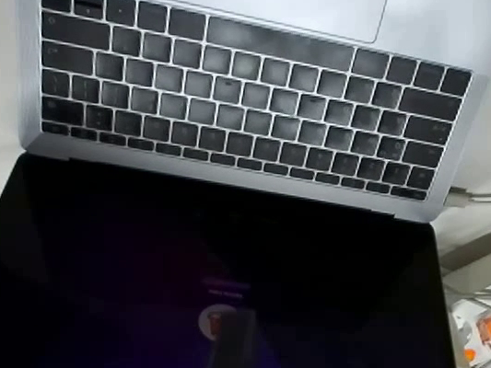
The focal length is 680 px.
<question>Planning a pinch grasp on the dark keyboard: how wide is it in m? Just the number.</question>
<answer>0.10</answer>
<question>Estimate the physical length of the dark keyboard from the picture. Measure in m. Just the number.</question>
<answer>0.27</answer>
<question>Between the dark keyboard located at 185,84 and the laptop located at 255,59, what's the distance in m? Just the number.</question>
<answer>0.05</answer>
